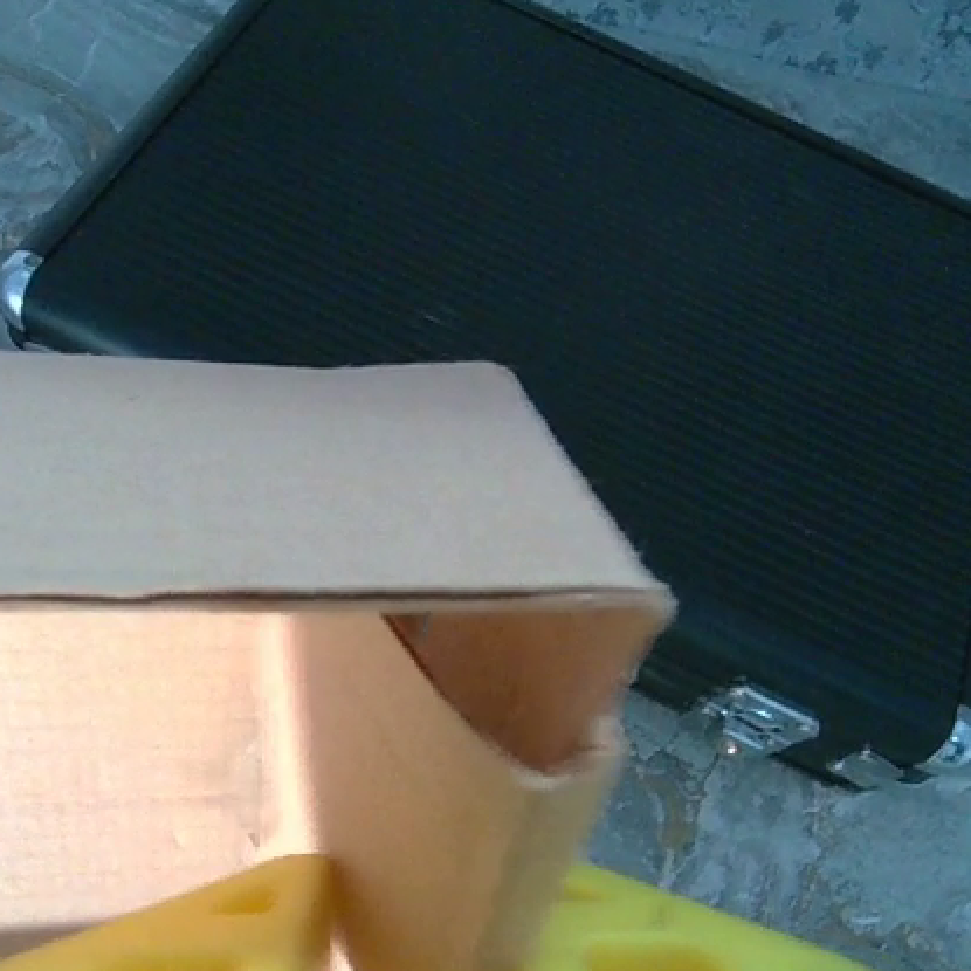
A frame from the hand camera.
**Moving sideways, through which edge could the paper box @ (33, 642) leave the frame after the shorter trip: left or right?**
left

**Is the black case @ (777, 342) closest to the left or right edge of the photo?**
right

